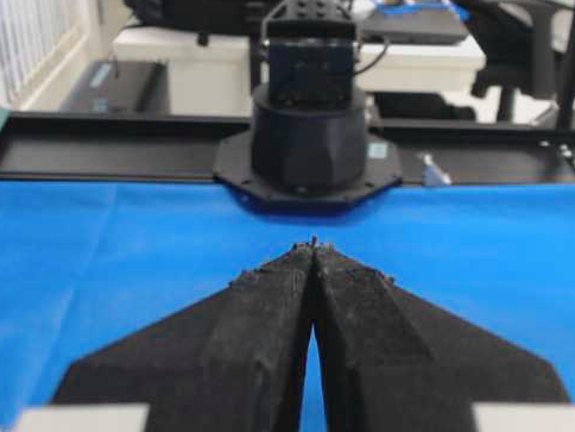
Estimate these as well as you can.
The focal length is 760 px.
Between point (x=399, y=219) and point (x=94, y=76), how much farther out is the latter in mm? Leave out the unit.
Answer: 751
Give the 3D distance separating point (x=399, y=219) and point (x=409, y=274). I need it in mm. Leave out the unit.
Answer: 97
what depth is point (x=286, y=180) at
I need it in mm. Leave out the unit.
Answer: 770
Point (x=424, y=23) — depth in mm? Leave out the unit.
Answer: 1493
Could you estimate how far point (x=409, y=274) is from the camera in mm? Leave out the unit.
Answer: 662
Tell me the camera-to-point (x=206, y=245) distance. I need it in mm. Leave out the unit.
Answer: 705
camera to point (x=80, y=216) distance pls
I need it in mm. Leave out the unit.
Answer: 755
